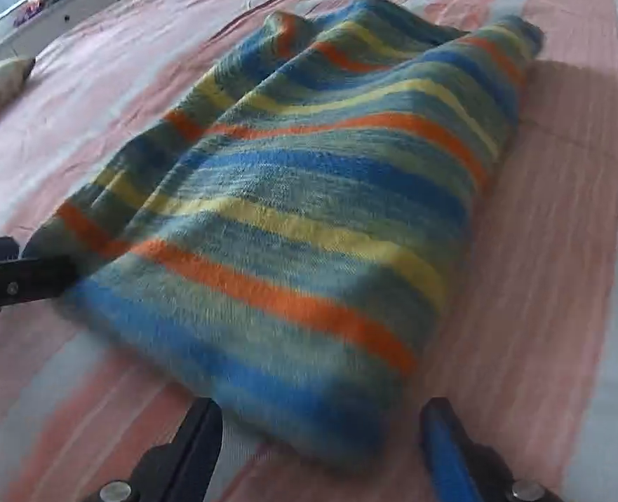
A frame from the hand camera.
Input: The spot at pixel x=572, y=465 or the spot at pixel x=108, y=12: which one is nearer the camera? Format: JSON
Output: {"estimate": "spot at pixel x=572, y=465"}
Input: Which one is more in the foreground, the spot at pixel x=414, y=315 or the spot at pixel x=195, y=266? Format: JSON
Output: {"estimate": "spot at pixel x=414, y=315"}
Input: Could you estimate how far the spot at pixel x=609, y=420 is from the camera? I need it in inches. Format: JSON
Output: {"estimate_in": 3.1}
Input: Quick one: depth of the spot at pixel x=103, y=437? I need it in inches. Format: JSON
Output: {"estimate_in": 4.3}
